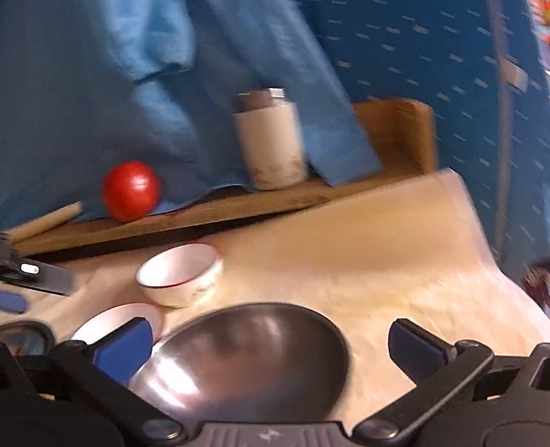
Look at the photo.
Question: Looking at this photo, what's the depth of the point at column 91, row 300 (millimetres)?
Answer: 398 mm

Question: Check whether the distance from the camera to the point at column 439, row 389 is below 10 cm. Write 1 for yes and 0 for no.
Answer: 1

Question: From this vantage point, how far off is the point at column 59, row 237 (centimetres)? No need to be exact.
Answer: 44 cm

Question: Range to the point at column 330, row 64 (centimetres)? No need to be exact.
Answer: 44 cm

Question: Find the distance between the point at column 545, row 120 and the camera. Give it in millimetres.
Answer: 372 mm

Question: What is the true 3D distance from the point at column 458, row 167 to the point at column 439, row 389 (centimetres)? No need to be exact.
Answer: 46 cm

